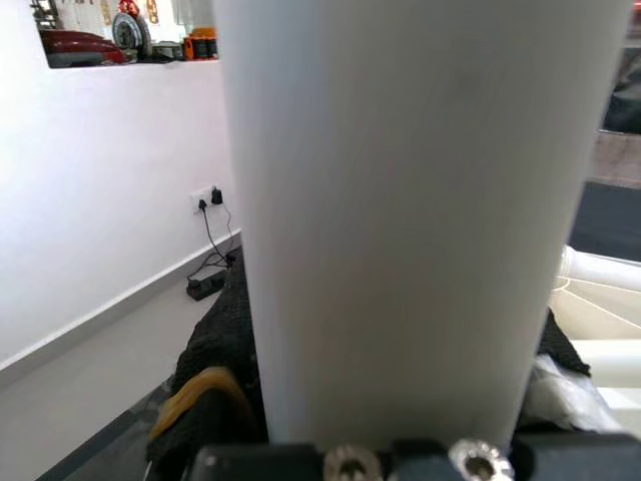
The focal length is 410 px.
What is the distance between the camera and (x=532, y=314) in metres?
0.065

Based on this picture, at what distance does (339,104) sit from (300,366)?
1.71 inches

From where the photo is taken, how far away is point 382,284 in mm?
58

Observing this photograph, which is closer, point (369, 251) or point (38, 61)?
point (369, 251)

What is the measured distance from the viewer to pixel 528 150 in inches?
2.02

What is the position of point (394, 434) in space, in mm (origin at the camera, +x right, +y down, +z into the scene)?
(12, 34, 71)

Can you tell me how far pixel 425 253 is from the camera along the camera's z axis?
5.6cm

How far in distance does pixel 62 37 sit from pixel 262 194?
123.2 centimetres

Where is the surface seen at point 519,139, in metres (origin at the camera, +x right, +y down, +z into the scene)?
(0.025, -0.012, 0.051)

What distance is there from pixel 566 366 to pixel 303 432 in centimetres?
5.0

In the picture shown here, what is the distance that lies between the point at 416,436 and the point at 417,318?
2.5 centimetres

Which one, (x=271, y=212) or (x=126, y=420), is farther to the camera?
(x=126, y=420)

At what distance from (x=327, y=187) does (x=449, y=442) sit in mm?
50

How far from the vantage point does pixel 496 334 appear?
0.063 m

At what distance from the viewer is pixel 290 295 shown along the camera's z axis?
0.065 m

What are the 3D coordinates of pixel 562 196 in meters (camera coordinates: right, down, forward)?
(0.034, -0.006, 0.057)

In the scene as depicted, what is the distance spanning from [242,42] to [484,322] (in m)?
0.053

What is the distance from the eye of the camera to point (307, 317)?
2.54 inches

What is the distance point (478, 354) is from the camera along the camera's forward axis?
6.4 centimetres

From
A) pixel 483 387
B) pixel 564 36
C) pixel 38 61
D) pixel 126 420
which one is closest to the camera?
pixel 564 36

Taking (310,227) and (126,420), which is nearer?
(310,227)

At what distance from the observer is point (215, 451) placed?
60 millimetres

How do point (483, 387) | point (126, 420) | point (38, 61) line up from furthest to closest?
point (38, 61) → point (126, 420) → point (483, 387)
